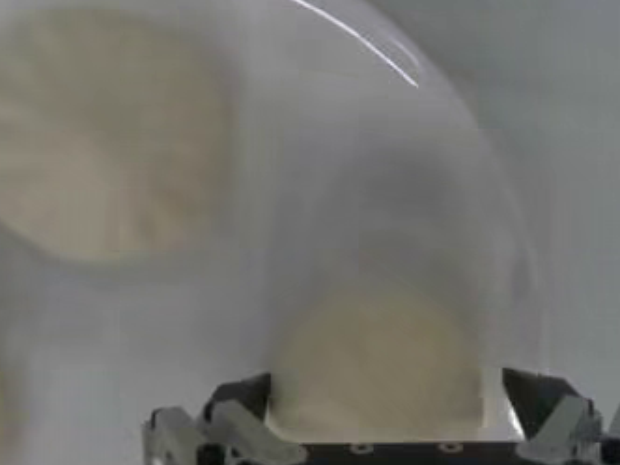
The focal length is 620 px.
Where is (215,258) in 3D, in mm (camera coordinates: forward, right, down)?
(224, -33, 9)

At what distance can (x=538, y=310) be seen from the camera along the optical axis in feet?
0.815

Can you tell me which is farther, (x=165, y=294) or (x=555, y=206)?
(x=555, y=206)

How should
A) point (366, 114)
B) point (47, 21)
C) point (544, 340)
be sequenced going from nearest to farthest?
point (47, 21) < point (366, 114) < point (544, 340)

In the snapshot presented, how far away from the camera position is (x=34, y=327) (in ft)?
0.801

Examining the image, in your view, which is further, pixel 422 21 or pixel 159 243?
pixel 422 21

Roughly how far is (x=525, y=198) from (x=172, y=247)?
0.143 meters

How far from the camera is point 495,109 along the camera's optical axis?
248 millimetres

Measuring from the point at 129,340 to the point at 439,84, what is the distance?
15.5 centimetres

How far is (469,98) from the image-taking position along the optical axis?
0.805ft

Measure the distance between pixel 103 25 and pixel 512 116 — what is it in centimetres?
15.8

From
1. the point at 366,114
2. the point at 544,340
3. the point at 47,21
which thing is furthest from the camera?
the point at 544,340

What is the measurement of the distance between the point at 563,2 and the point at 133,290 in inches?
8.20

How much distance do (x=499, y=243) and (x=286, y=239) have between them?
84 mm

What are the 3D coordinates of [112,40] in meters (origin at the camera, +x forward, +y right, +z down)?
(0.209, -0.064, -0.063)

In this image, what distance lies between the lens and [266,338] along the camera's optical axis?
0.251 meters

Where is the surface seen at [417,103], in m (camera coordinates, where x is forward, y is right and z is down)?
(0.229, 0.041, -0.048)

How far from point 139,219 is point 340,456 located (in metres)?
0.108

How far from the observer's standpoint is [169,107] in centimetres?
21.6

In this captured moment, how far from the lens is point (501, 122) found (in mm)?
249

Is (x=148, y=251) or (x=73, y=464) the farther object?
(x=73, y=464)

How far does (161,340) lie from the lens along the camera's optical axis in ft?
0.809

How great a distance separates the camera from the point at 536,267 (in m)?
0.251
